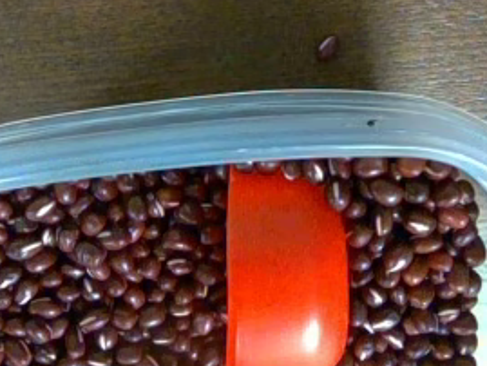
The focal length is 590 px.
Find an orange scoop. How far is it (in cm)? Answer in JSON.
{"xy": [286, 229], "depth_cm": 13.7}
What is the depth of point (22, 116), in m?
0.18
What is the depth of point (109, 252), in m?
0.15
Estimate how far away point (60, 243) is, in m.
0.14
